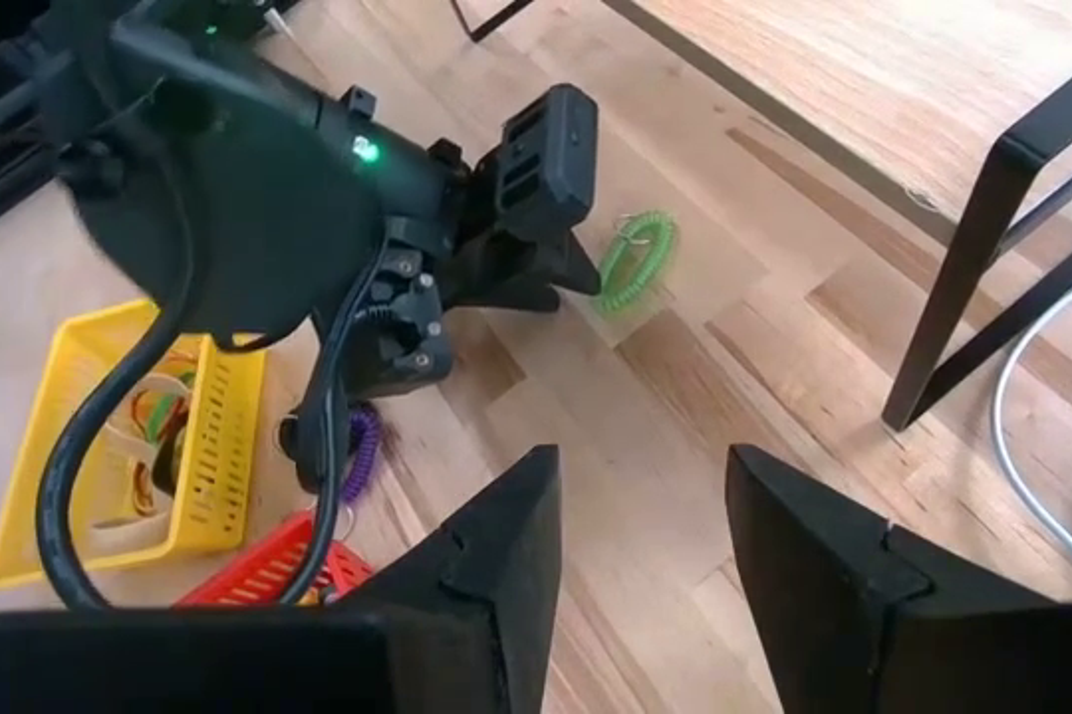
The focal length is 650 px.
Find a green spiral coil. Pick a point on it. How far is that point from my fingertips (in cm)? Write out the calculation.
Where the fingertips would meet: pixel (657, 467), depth ≈ 10.9 cm
Green spiral coil: pixel (650, 229), depth ≈ 36.5 cm
Forward = object depth - fingertip depth = 36.5 - 10.9 = 25.6 cm
Right of the fingertips ≈ 2.1 cm
Down from the fingertips ≈ -9.1 cm
Total distance = √(forward² + right² + down²) = √(25.6² + 2.1² + (-9.1)²) = 27.3 cm
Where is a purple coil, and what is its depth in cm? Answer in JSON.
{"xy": [368, 425], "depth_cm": 34.7}
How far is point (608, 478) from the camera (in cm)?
31.5
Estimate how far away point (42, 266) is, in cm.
49.9
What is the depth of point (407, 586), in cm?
6.1
